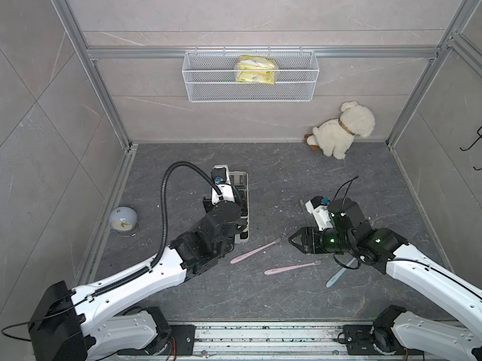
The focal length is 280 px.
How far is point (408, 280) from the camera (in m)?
0.519
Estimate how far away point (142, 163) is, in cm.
116.7
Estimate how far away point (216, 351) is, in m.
0.747
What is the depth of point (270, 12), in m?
0.854
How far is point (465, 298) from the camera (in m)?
0.450
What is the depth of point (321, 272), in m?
0.873
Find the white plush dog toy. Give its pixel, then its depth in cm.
(332, 137), 111.9 cm
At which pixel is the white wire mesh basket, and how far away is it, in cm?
(234, 77), 89.6 cm
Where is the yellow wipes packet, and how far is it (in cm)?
(251, 69), 89.0 cm
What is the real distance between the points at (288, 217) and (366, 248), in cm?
44.0
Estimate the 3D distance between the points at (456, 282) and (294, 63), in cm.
75.1
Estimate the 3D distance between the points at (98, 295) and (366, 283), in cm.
75.4
